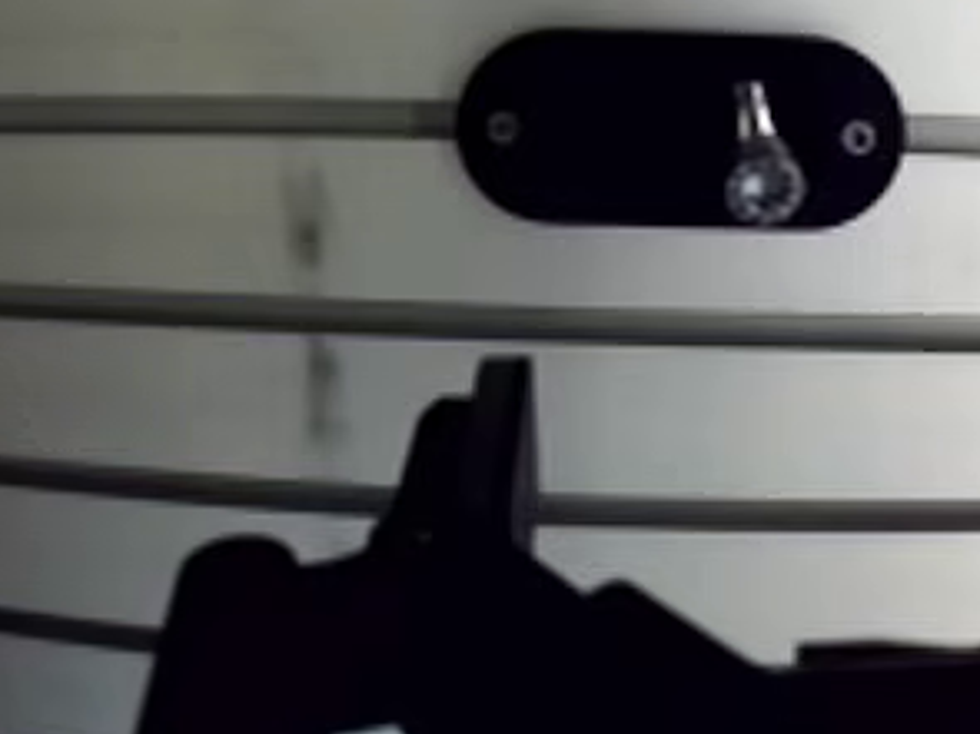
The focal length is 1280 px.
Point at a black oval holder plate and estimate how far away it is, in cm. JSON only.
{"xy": [596, 141], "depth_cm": 29.0}
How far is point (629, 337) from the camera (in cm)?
31.8
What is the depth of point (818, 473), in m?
0.321
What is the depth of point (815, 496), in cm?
32.3
